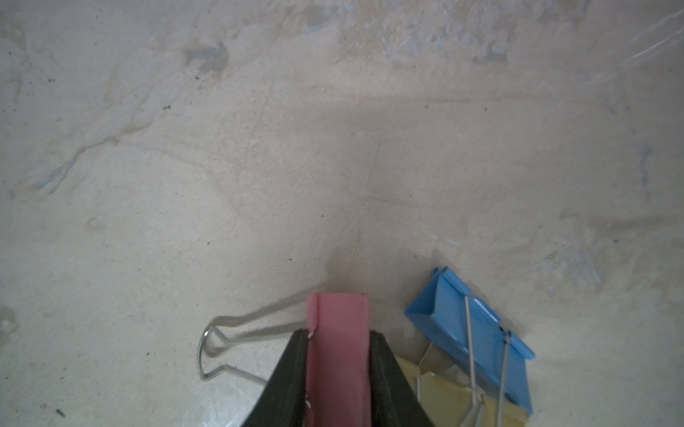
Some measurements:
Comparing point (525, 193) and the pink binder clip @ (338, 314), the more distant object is point (525, 193).
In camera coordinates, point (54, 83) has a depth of 4.8 in.
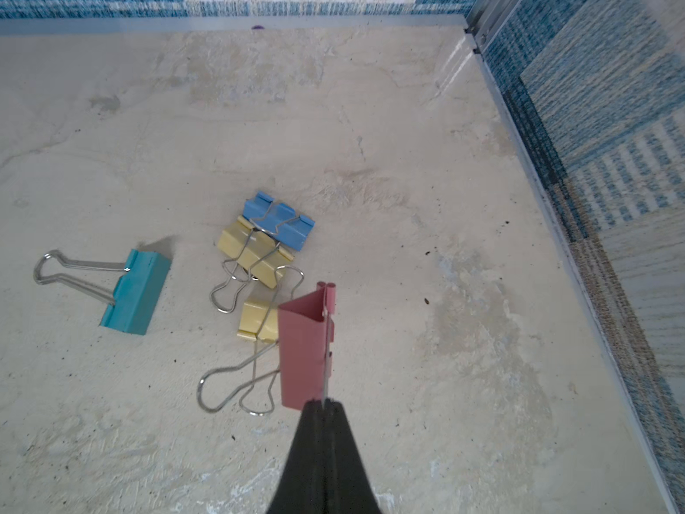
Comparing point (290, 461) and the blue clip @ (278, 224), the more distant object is the blue clip @ (278, 224).
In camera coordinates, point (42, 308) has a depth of 7.1 in.
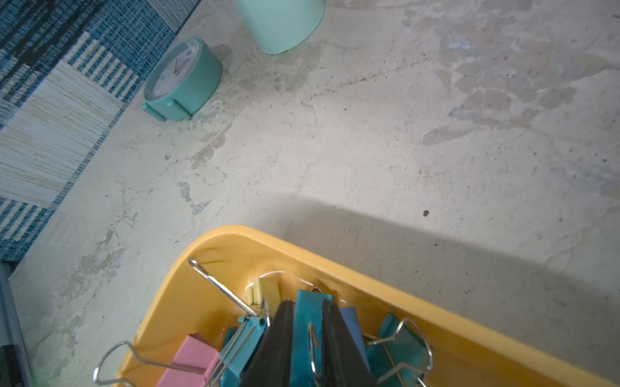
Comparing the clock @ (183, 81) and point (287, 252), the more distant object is the clock @ (183, 81).
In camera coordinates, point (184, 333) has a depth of 5.8 in.
